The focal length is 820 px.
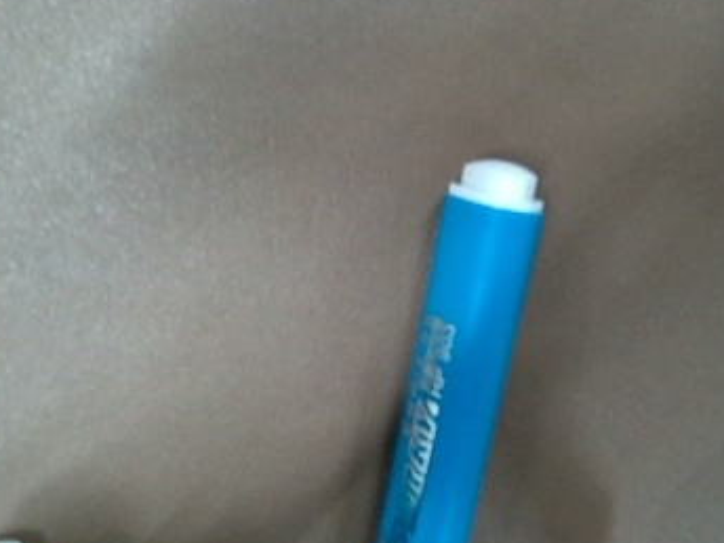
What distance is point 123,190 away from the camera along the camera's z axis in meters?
0.14

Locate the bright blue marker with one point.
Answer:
[440, 489]

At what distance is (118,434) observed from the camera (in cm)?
14.3

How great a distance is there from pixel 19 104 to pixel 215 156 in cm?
3.0

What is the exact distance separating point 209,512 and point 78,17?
0.08 m

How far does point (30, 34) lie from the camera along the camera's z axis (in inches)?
5.13

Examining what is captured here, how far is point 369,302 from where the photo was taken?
0.454 feet

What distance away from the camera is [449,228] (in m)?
0.13

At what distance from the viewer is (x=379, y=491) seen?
5.70 inches

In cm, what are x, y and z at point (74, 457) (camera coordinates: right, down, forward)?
(-4.9, 3.2, 14.3)

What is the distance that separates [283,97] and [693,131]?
6.8 centimetres

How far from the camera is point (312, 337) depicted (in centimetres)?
13.9

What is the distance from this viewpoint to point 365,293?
138 mm

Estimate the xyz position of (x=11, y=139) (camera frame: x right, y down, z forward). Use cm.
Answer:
(-5.4, -2.0, 13.3)

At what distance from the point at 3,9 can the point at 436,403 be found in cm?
8.9
